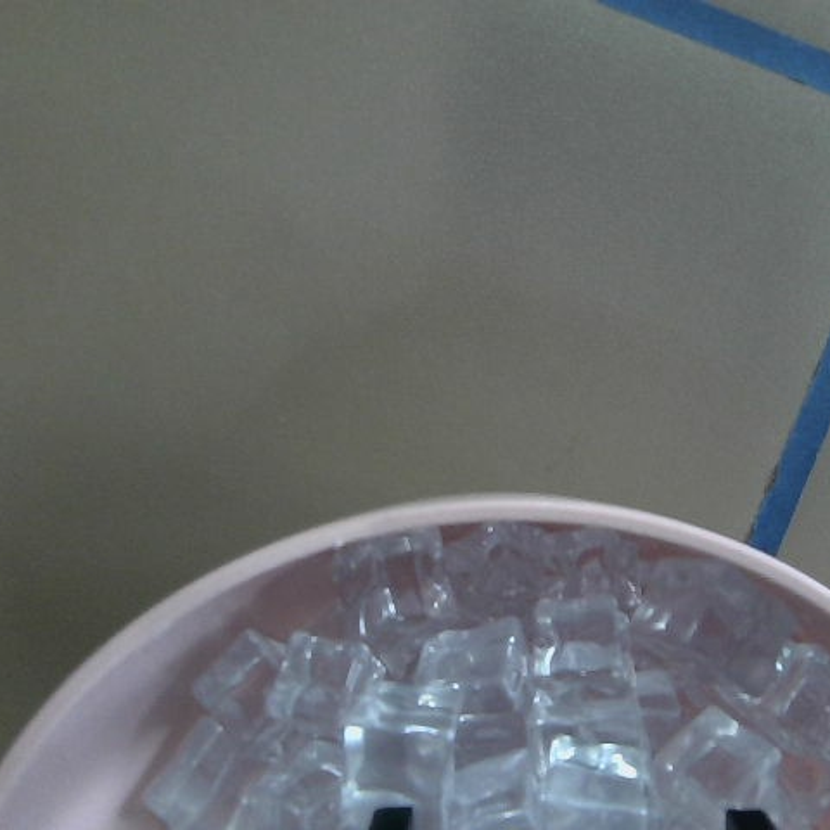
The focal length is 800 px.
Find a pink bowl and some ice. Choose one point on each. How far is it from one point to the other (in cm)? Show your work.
Pink bowl: pixel (73, 773), depth ≈ 15.8 cm
Ice: pixel (400, 727), depth ≈ 17.4 cm
Gap across the image ≈ 6.3 cm
Depth gap = 17.4 - 15.8 = 1.6 cm
Distance = √(gap across the image² + depth gap²) = √(6.3² + 1.6²) = 6.5 cm
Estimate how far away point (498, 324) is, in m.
0.225
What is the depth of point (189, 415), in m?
0.224
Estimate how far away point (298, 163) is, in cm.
21.7
